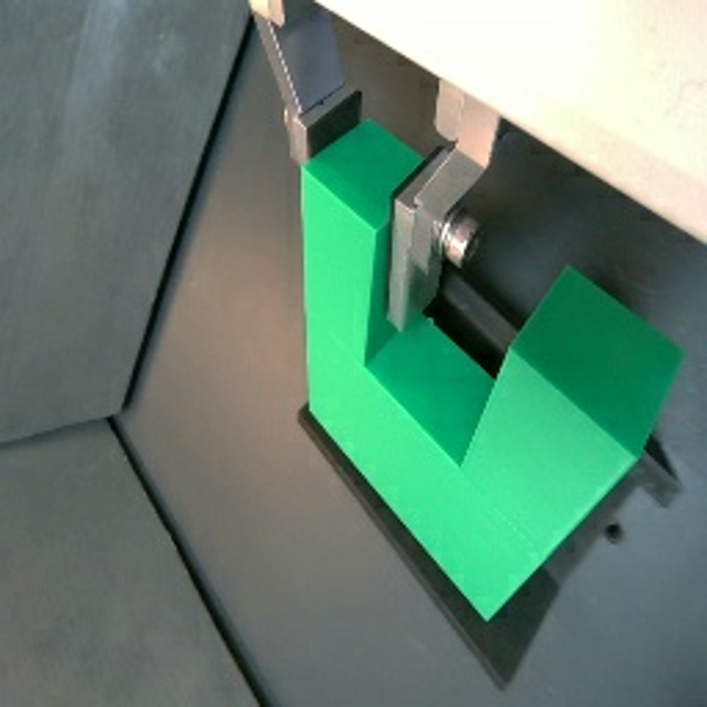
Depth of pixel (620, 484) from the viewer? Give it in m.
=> 0.165 m.
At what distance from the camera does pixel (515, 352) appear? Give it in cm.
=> 9.7 cm.
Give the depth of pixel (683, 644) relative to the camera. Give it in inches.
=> 6.3 in.
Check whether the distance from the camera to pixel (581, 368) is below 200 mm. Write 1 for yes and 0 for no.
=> 1
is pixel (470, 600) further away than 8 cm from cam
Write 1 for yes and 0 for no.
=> 1
